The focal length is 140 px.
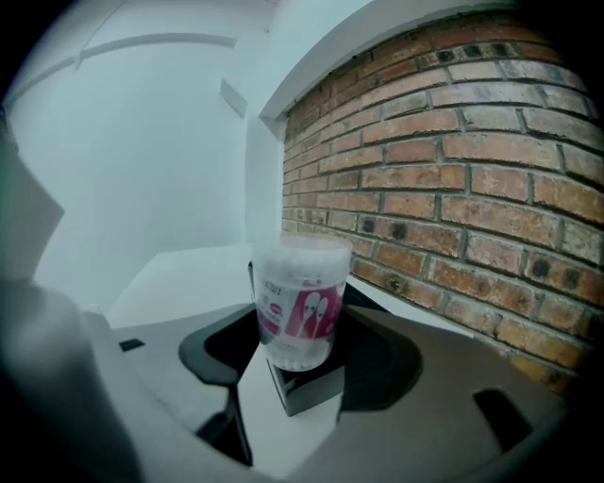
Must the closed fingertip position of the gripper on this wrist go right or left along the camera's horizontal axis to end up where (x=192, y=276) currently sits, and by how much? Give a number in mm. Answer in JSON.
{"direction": "left", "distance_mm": 292}

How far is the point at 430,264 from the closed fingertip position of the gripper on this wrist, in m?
0.28

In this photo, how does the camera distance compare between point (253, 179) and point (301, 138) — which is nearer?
point (301, 138)

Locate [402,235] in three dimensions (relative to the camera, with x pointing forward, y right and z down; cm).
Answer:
(26.6, 21.7, -0.3)

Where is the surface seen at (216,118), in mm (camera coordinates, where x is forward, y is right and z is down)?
(578, -460, -649)

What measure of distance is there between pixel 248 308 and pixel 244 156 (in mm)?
727

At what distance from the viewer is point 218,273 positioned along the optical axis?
37.4 cm

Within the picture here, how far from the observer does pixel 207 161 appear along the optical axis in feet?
2.01

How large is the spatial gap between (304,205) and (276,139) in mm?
421

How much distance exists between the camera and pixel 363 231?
0.35 metres

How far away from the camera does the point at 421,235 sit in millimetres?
232

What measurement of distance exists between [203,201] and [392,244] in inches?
32.27

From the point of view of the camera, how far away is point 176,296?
0.795ft

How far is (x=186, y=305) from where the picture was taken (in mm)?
225

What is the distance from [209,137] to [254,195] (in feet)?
1.39

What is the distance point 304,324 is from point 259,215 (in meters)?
0.69

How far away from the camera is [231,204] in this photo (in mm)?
722

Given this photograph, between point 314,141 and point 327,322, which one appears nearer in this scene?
point 327,322

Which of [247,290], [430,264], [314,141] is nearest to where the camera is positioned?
[430,264]

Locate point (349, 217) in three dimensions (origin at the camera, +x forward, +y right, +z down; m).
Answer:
(0.386, 0.138, -0.054)

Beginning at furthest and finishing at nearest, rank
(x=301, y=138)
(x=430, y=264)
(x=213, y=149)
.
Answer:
1. (x=213, y=149)
2. (x=301, y=138)
3. (x=430, y=264)

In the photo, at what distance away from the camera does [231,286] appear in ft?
1.04

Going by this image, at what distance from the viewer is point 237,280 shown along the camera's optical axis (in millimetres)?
344

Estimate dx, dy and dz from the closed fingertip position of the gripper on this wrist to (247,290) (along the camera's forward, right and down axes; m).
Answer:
(0.203, -0.116, 0.072)

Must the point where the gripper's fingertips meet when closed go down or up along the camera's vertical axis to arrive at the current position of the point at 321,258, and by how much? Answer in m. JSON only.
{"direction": "up", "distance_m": 0.044}

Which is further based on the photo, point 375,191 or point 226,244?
point 226,244

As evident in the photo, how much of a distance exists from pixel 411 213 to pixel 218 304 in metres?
0.43
